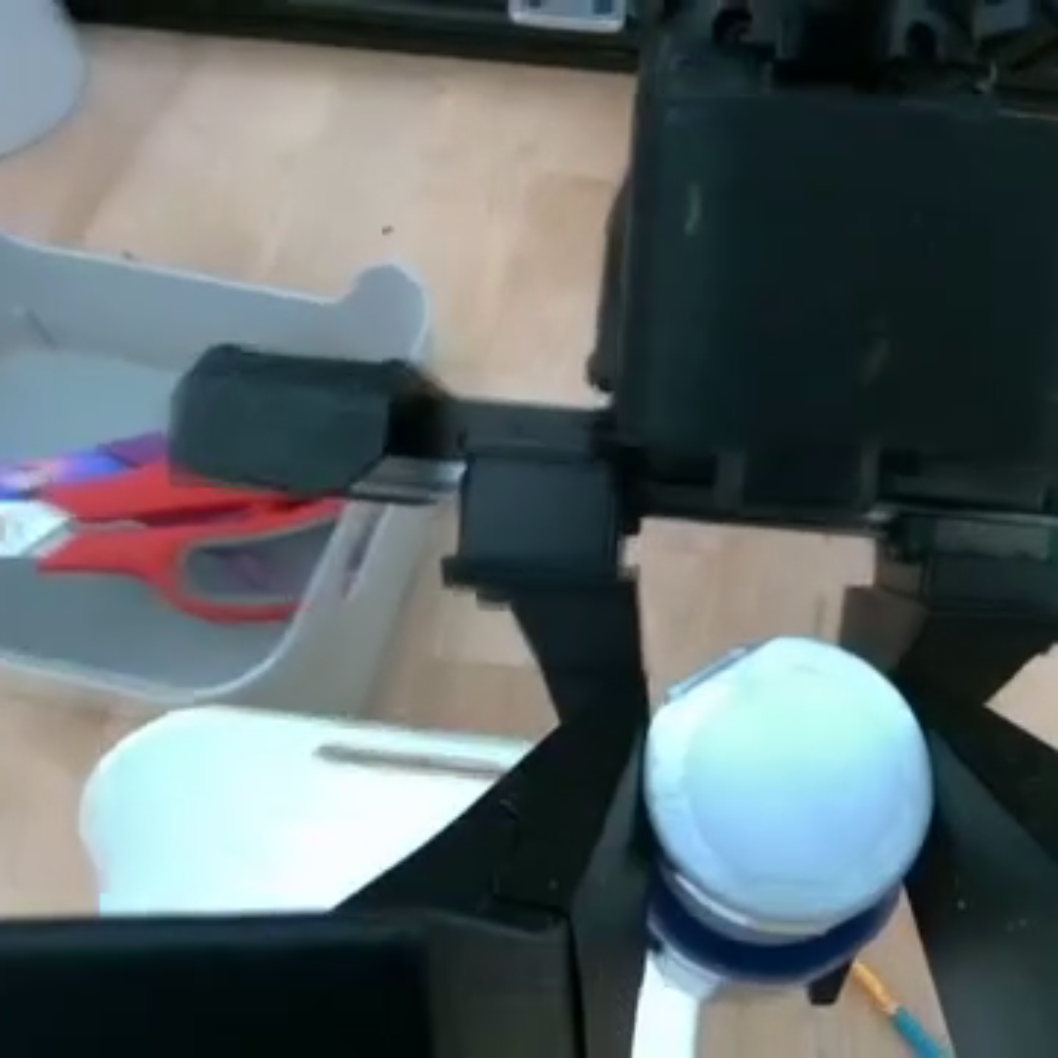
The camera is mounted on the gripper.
If the camera may only move in a straight line, which of the white cap at pixel (786, 750) or the scissors at pixel (92, 512) is the longer trip to bump?
The scissors.
If depth is the z coordinate along the optical axis, pointing away from the lens, is the depth of the scissors at pixel (92, 512) higher than that of the white cap at pixel (786, 750)?
Yes.
Suppose the white cap at pixel (786, 750) and the scissors at pixel (92, 512) trade spots. Would the white cap at pixel (786, 750) then be the one farther left in the image?
Yes.
If the photo is revealed on screen with an upward wipe, which of the scissors at pixel (92, 512) or the white cap at pixel (786, 750) shows up first?
The white cap.
From the camera's view, would pushing the scissors at pixel (92, 512) on its right side make it slide toward the white cap at pixel (786, 750)?
No.
Cutting away the image from the top down, is the white cap at pixel (786, 750) gone before the scissors at pixel (92, 512)?
No.
